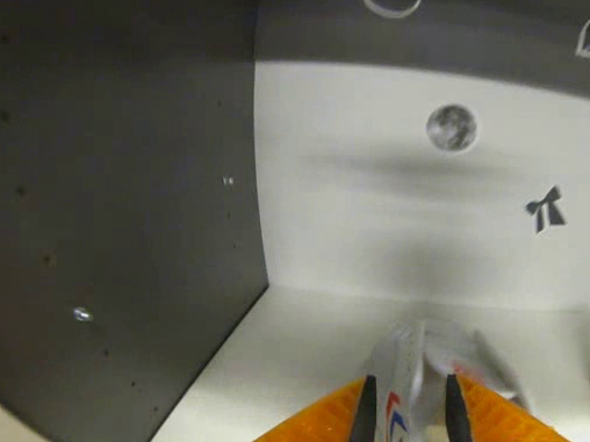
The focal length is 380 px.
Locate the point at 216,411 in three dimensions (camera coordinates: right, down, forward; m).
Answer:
(-0.063, 0.138, 0.215)

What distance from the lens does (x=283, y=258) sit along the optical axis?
379 mm

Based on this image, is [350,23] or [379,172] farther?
[379,172]

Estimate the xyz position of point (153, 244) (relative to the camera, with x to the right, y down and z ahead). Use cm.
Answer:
(-8.1, 1.4, 19.8)

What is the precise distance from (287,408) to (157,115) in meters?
0.212

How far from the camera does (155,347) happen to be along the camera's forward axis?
0.199 metres

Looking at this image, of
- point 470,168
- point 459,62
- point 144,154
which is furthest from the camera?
point 470,168

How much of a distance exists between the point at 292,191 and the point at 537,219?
0.222 metres

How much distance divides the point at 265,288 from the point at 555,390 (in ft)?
0.975

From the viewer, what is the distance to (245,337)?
305 mm

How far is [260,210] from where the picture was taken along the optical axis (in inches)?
14.06

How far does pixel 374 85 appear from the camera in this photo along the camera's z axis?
25.9cm

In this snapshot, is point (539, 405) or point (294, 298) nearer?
point (539, 405)

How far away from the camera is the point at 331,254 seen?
0.359 m

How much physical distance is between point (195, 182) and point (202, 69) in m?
0.081

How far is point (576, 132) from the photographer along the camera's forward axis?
0.221 meters

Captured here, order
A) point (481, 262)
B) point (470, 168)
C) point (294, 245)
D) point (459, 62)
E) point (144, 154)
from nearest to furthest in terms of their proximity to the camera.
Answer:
point (144, 154) → point (459, 62) → point (470, 168) → point (481, 262) → point (294, 245)

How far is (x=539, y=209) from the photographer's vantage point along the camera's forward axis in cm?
26.7

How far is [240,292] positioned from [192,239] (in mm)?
107

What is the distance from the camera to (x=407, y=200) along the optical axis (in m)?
0.303

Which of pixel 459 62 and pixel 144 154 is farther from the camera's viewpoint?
pixel 459 62

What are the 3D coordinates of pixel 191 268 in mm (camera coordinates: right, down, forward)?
(-72, 35, 244)

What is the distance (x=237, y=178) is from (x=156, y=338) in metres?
0.156
